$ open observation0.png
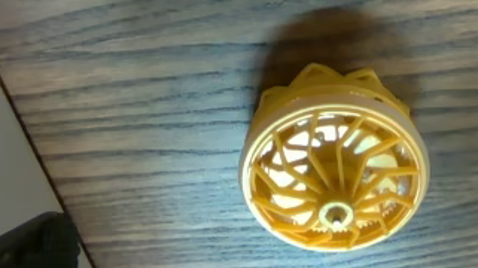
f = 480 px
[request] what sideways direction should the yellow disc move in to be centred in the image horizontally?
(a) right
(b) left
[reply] (b) left
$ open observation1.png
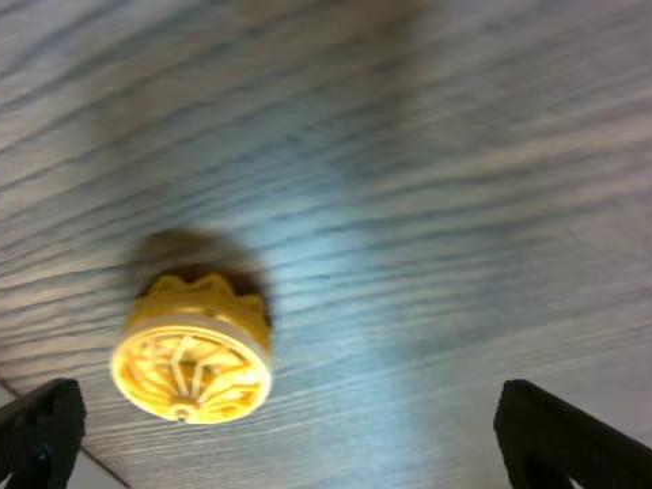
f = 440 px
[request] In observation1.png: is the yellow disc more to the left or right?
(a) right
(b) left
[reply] (b) left
